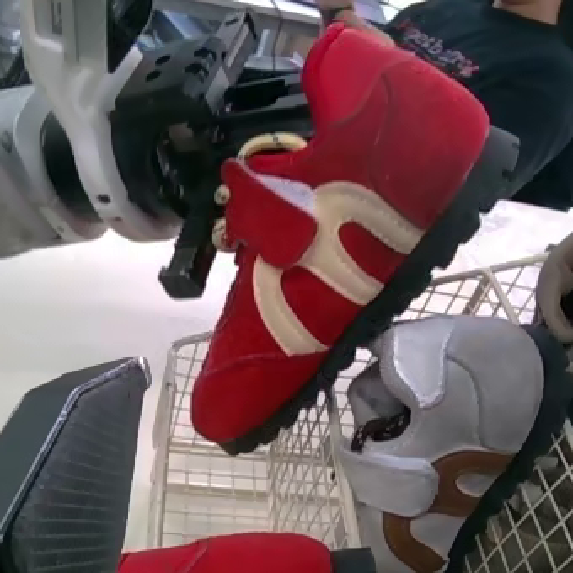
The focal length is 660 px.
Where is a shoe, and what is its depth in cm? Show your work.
Location: (341, 221)
Edges: (192, 411), (443, 74)
Span in pixels = sqrt((443 - 192)^2 + (411 - 74)^2) = 420 px
Actual span ≈ 13.4 cm
Depth = focal length * actual span / span in pixels = 660 * 13.4 / 420 = 21.1 cm
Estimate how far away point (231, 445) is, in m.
0.234
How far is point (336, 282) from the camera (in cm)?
19.9
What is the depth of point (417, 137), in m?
0.182
